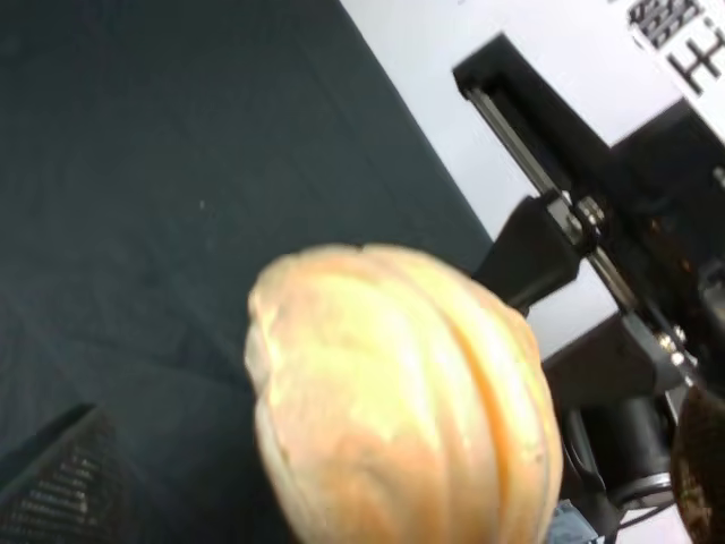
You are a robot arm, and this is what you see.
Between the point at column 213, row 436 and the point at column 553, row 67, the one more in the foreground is the point at column 213, row 436.
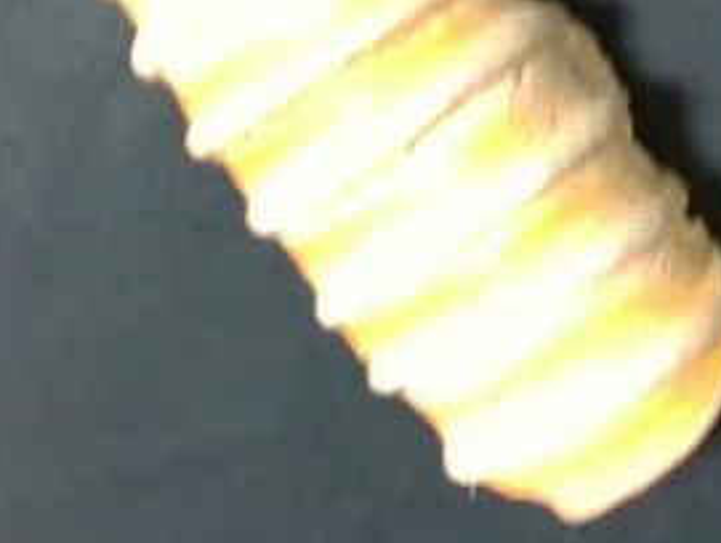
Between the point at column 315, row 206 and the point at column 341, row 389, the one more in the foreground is the point at column 315, row 206.
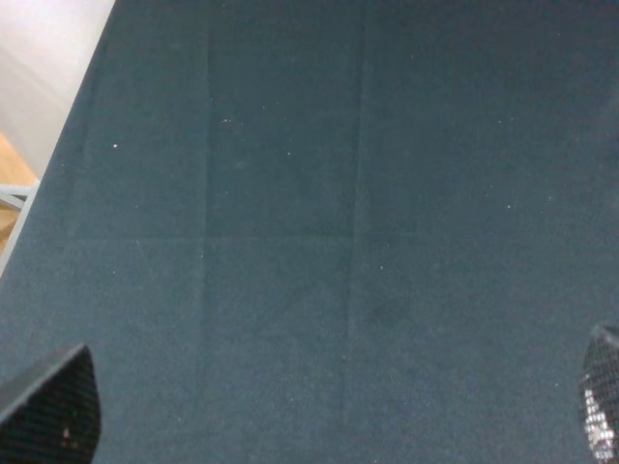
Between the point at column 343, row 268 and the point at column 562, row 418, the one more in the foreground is the point at column 562, row 418.
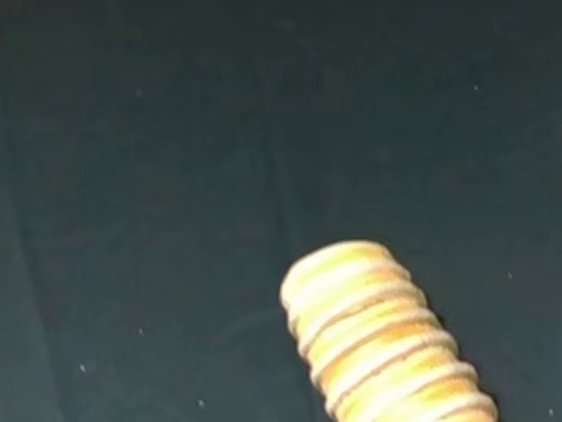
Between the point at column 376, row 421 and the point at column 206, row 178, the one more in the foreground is the point at column 376, row 421.
